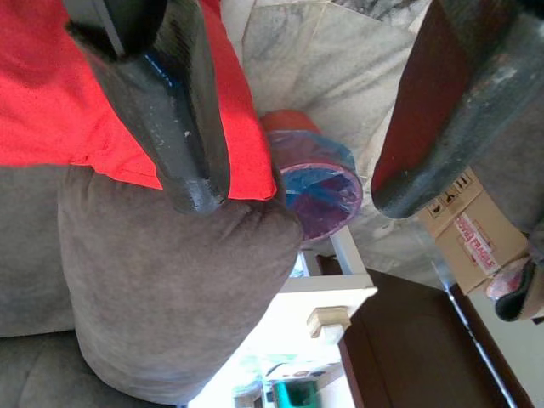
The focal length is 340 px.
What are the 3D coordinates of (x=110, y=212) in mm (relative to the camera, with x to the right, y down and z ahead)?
(-155, 3, 313)

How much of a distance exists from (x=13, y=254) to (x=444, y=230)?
3.224 ft

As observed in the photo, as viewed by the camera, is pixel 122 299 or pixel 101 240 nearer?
pixel 101 240

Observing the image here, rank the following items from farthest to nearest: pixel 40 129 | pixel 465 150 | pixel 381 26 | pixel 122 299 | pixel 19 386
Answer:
1. pixel 381 26
2. pixel 19 386
3. pixel 122 299
4. pixel 40 129
5. pixel 465 150

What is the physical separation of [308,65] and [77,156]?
0.629 m

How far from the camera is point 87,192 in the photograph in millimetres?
318

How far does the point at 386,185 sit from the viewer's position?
9.4cm

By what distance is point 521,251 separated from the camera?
2.498ft

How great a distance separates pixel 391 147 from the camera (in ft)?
0.305

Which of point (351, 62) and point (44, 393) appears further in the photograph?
point (351, 62)

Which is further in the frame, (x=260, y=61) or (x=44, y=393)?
(x=260, y=61)

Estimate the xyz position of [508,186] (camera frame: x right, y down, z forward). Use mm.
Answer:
(435, -41, 613)

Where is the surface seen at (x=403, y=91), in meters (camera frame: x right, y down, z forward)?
(0.034, -0.031, 0.087)

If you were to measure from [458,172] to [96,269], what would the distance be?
37.2 centimetres

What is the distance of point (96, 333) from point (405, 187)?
52.8 cm

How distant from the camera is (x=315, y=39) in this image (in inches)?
29.00

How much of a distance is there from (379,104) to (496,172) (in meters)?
0.359

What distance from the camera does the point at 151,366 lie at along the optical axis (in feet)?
1.688

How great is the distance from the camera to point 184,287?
34.6 centimetres

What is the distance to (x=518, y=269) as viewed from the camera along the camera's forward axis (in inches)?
30.11

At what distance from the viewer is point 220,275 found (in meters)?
0.342

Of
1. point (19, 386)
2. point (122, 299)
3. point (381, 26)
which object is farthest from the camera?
point (381, 26)

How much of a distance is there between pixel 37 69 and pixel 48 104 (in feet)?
0.079
